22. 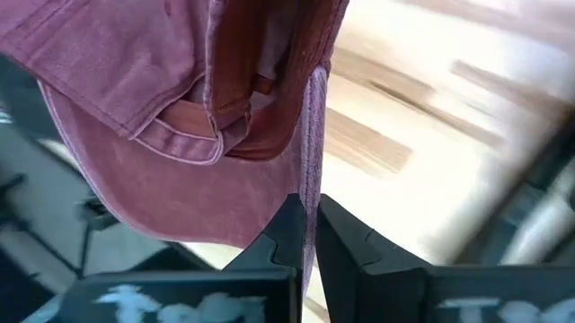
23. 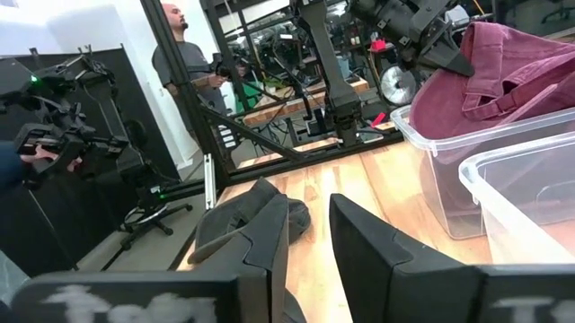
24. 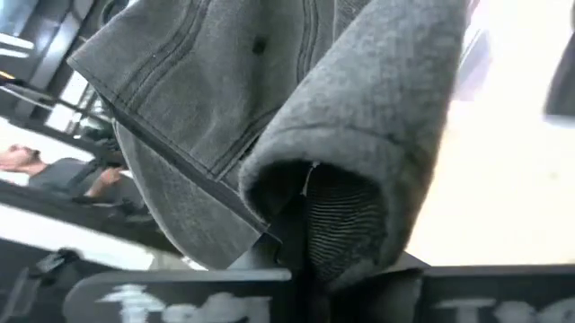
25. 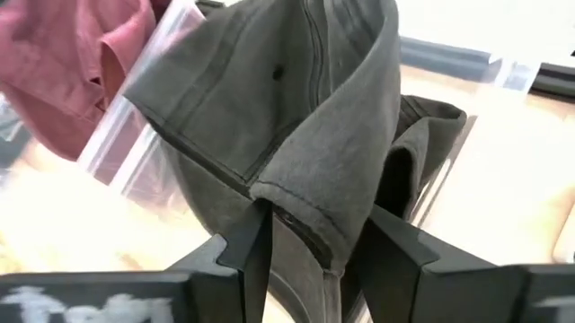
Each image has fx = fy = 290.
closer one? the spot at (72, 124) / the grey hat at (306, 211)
I'd say the grey hat at (306, 211).
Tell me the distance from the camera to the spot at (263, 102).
The depth is 6.2 in.
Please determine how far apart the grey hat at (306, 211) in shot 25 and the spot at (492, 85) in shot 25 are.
Around 10.7 in.
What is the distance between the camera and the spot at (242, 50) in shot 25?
6.0 in from the camera.
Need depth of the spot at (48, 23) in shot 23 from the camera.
It's roughly 127.1 in from the lens.
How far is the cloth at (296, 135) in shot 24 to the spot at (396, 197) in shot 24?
About 1.1 in, straight-line.
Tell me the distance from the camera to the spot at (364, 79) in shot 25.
Around 3.6 in.
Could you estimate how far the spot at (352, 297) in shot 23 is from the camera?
Around 3.3 in.
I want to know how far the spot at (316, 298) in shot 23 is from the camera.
About 14.4 in from the camera.
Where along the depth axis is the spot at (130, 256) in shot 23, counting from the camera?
Roughly 95.7 in.
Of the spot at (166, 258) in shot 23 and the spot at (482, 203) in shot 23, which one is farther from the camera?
It's the spot at (166, 258) in shot 23.
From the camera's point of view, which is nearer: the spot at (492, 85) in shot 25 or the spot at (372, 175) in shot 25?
It's the spot at (372, 175) in shot 25.
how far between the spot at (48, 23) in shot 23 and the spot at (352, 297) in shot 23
Just about 173.9 in.
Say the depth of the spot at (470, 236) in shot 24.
Roughly 13.2 in.
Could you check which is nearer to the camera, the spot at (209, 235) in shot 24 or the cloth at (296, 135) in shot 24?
That would be the cloth at (296, 135) in shot 24.
